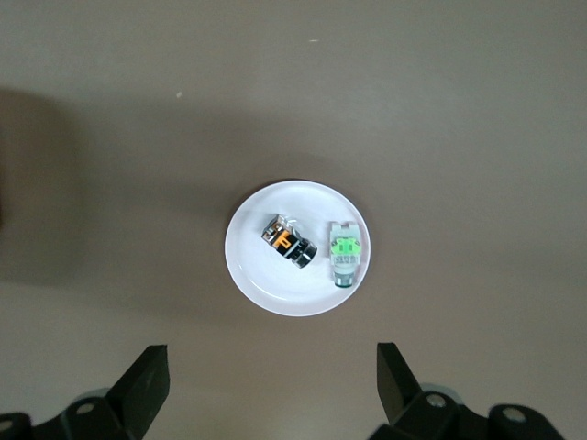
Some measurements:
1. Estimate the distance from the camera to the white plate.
47.9 cm.
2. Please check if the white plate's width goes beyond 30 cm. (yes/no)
No.
